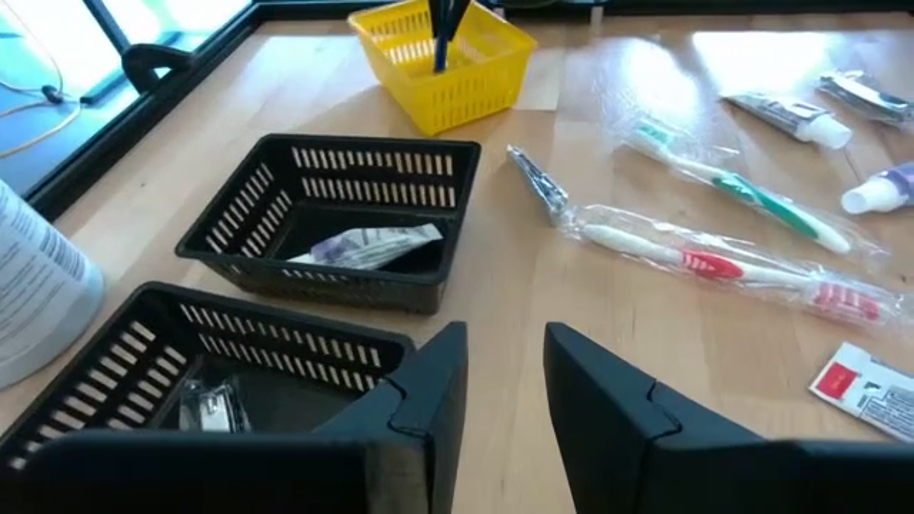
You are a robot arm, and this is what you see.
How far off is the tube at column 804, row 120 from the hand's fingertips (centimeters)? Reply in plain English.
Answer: Straight-line range from the fingertips to the tube at column 804, row 120: 34.9 centimeters.
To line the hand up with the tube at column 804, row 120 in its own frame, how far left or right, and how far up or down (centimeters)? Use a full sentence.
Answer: Aligning the claw with the tube at column 804, row 120 in the gripper's own frame takes 23.8 centimeters to the right and 3.9 centimeters up.
